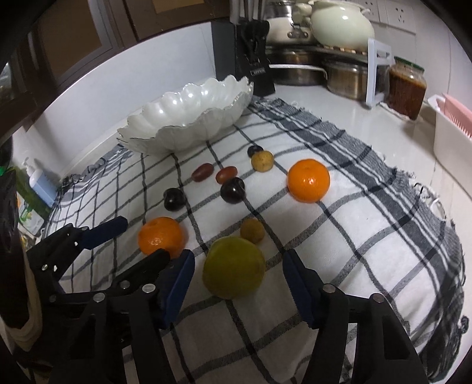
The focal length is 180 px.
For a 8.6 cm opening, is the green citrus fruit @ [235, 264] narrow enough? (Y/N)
Y

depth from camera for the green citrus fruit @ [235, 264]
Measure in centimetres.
11.4 cm

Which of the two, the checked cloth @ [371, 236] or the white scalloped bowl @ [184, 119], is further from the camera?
the white scalloped bowl

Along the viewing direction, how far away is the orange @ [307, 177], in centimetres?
16.3 cm

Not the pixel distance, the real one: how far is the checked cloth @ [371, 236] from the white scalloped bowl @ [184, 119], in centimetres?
41.7 cm

